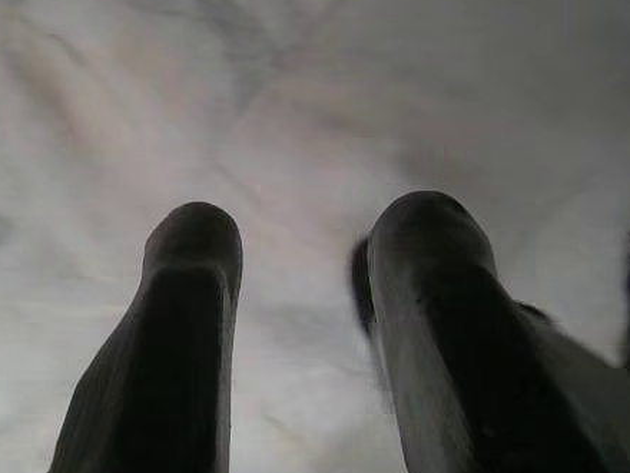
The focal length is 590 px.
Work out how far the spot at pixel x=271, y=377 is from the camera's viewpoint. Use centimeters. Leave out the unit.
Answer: 64
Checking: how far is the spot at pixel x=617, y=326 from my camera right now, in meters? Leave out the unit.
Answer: 0.63
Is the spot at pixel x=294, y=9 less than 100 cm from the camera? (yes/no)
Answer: yes
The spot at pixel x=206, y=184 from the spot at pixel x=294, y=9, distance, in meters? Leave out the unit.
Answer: 0.20
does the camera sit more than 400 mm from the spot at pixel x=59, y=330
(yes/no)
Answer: yes
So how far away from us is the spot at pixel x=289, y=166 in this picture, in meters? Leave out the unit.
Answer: 0.61
